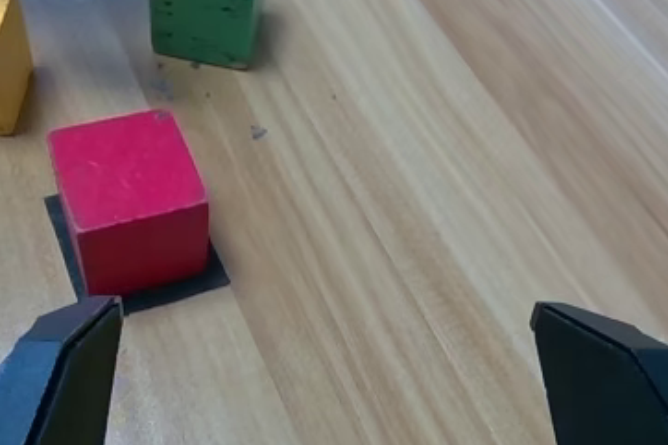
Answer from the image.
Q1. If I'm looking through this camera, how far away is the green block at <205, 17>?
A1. 27.9 cm

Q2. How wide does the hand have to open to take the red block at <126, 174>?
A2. 4.0 cm

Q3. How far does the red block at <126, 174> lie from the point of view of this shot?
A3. 21.7 cm

